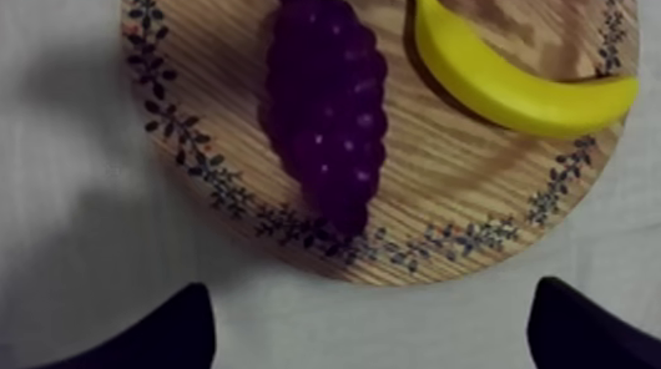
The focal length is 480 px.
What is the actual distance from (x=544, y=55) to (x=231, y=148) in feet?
0.659

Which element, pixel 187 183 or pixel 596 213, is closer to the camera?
pixel 187 183

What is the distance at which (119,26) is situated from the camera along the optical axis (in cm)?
24.9

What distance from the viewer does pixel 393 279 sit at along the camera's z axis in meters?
0.277

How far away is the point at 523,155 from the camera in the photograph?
282 millimetres

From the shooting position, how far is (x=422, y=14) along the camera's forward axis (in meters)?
0.249

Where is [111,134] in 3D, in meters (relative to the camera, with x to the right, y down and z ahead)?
(-0.127, -0.030, 0.258)

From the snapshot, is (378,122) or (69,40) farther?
(69,40)

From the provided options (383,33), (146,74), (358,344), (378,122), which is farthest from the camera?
(358,344)

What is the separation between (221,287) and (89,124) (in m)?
0.125

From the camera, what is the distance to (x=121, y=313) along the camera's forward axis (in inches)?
10.74

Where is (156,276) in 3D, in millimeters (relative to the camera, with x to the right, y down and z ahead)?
(-105, 54, 272)

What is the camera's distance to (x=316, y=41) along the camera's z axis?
21.0 centimetres

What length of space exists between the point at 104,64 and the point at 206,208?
10.5 centimetres

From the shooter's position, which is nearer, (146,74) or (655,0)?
(146,74)

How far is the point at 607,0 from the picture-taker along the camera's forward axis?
0.270m

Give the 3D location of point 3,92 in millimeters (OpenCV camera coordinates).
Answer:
(-204, -58, 245)

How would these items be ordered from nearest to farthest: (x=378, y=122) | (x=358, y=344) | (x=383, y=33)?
(x=378, y=122), (x=383, y=33), (x=358, y=344)

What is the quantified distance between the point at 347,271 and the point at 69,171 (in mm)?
176

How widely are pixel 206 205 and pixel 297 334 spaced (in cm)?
9.9

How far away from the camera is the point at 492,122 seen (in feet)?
0.923

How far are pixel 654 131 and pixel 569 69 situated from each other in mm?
96

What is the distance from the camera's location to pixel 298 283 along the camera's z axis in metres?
0.283
